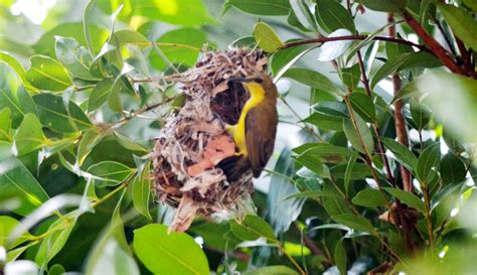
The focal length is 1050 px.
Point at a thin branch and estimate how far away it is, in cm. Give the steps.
Position in the image: (356, 38)
Endpoints: (284, 44), (431, 52)
Size in the image = √((431 - 284)² + (52 - 44)²) = 147 px
Actual size ≈ 10.9 cm
Distance from the camera = focal length × actual size / size in the image = 1050 × 10.9 / 147 = 77.9 cm
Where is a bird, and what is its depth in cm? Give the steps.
Position in the image: (253, 128)
Endpoints: (236, 179), (264, 74)
Size in the image = √((264 - 236)² + (179 - 74)²) = 109 px
Actual size ≈ 8.8 cm
Distance from the camera = focal length × actual size / size in the image = 1050 × 8.8 / 109 = 84.8 cm
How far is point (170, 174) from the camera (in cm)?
84.5
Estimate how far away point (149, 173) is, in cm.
84.1
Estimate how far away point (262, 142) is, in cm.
85.1
